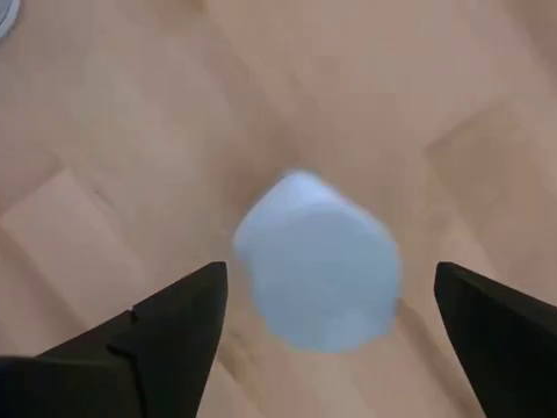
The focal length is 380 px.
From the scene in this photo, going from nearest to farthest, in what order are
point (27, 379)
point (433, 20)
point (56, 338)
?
point (27, 379)
point (433, 20)
point (56, 338)

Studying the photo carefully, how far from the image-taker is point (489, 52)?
16.7cm

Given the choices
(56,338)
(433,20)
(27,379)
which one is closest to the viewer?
(27,379)

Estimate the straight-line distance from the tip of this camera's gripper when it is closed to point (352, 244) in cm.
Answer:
1.0

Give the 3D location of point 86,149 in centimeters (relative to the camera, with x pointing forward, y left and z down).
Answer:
(17.4, 8.6, -2.7)

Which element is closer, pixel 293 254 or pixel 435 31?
pixel 293 254

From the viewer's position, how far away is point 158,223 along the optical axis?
179 mm

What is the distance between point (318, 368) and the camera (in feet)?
0.62

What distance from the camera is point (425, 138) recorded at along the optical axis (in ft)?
0.57

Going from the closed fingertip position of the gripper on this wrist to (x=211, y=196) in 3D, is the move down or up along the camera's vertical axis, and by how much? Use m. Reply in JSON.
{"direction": "up", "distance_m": 0.025}

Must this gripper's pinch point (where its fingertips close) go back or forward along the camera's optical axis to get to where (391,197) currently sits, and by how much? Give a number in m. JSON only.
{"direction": "forward", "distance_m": 0.069}

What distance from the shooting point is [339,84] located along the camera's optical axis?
0.17 metres

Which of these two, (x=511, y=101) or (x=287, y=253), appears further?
(x=511, y=101)

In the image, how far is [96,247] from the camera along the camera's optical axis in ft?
0.59

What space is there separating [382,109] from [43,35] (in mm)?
151

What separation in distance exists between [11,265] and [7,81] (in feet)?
0.27

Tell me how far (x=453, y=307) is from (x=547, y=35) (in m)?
0.15

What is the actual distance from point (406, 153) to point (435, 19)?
61 mm

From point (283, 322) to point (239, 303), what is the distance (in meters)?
0.08

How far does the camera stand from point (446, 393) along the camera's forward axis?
0.633 feet

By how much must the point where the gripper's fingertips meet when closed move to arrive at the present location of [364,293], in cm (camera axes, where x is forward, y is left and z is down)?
(0.1, -0.9, 0.6)

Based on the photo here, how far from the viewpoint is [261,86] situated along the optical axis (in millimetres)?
170

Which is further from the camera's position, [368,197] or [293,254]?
[368,197]

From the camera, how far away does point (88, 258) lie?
7.15 inches

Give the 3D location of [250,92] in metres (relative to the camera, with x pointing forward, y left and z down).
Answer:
(0.170, 0.012, -0.052)

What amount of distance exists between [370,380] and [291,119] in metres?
0.14

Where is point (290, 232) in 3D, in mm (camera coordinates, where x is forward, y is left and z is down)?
(108, -4, 7)
